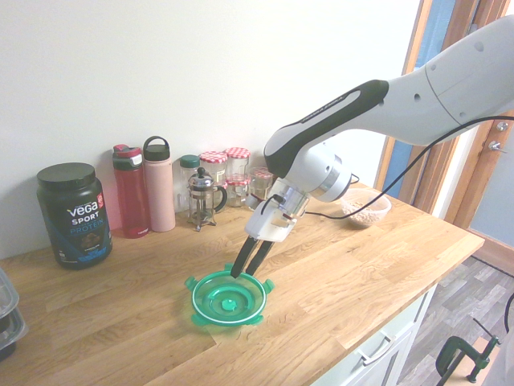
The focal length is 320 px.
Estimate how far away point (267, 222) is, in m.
0.629
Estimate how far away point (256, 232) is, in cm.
62.0
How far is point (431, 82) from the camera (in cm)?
40.5
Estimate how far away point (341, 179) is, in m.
0.592
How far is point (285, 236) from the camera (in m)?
0.788
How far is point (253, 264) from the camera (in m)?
0.754
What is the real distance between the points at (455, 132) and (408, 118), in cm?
6.4
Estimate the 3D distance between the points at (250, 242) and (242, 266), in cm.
5.5
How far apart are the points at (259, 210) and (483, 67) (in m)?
0.409
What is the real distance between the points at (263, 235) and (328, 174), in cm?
18.1
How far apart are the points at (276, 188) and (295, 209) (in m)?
0.060
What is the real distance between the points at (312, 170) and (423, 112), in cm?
20.6
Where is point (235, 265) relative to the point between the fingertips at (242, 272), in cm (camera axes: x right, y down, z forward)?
-1.3, -2.5, -4.3
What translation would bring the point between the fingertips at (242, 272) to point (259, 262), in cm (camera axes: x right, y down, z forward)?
3.8, -1.5, 3.3
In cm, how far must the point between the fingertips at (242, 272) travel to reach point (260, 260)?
5.5
